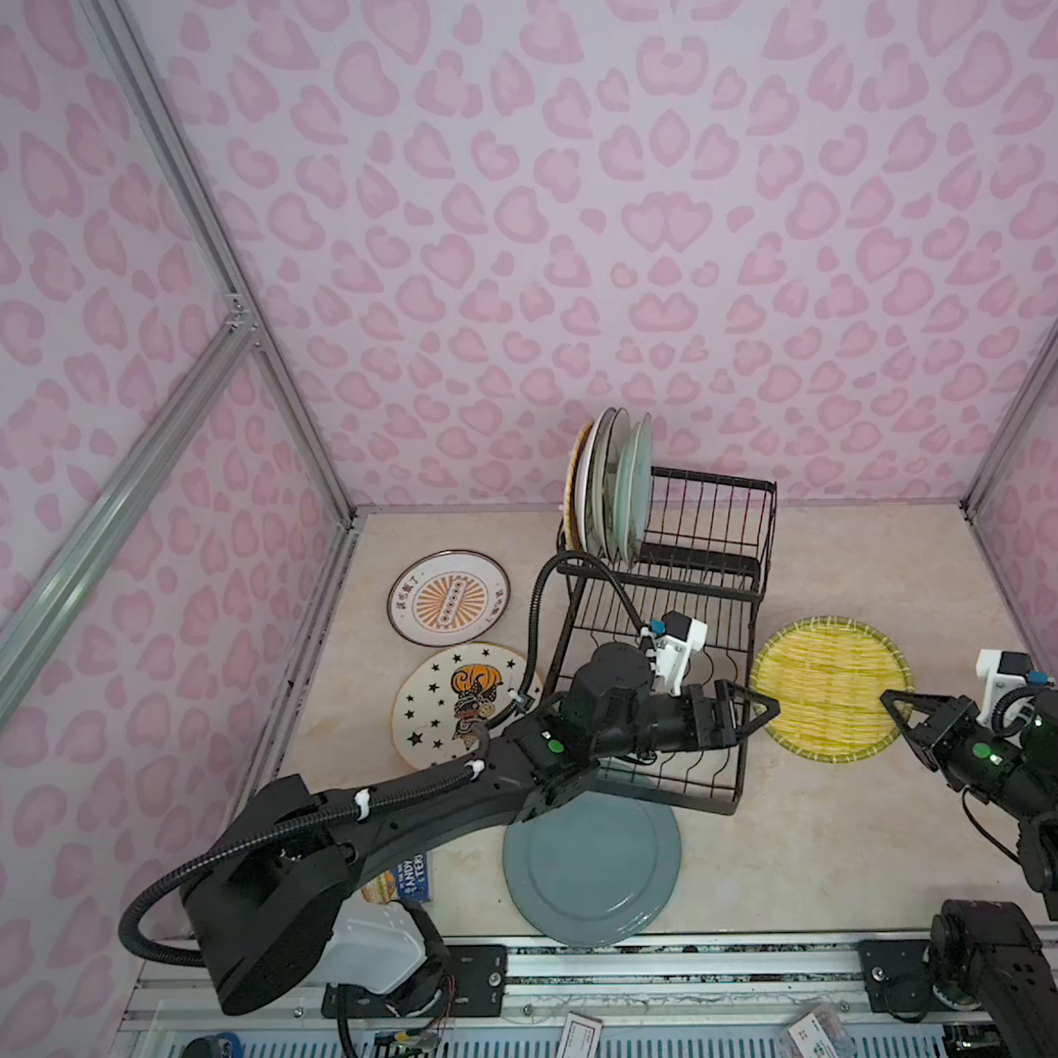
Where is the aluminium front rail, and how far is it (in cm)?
(596, 979), 76.4 cm
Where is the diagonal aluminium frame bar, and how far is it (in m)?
(233, 339), 0.896 m
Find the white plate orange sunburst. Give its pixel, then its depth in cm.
(440, 597), 109.2 cm
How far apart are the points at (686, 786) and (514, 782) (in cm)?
38.0
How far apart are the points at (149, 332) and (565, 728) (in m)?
0.686
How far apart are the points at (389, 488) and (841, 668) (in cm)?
87.1
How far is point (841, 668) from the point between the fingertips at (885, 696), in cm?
5.9
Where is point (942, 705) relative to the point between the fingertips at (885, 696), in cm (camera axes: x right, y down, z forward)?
3.2, -0.3, -6.5
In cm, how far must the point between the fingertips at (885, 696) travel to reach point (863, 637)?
7.4
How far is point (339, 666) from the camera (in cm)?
102.9
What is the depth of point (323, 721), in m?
0.960
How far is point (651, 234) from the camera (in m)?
0.898
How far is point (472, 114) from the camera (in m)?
0.793
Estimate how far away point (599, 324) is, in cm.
99.6
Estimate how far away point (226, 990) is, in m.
0.411
